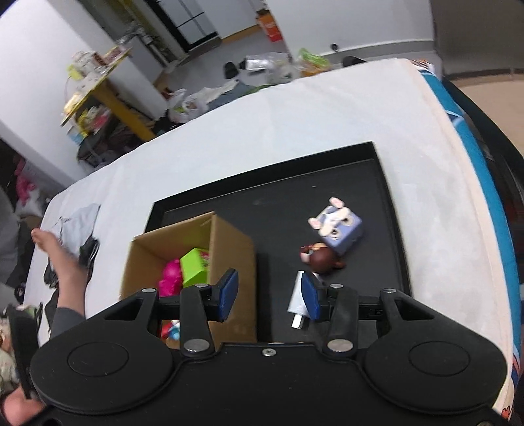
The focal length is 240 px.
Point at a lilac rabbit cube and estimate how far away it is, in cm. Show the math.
Pixel: (337, 225)
Edges: (321, 211), (354, 242)
Size in the image = √((354 − 321)² + (242 − 211)²) = 45 px
True size ≈ 5.4 cm
Distance from the camera = focal length × true size ÷ size in the image = 240 × 5.4 ÷ 45 = 28.8 cm
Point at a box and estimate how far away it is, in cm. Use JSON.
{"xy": [229, 249], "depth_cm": 25.9}
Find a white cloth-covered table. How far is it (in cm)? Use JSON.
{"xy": [262, 131], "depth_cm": 45.8}
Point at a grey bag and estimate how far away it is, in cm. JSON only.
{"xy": [75, 222], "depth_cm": 64.0}
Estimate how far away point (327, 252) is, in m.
0.262
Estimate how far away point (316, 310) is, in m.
0.090
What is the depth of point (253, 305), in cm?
25.3
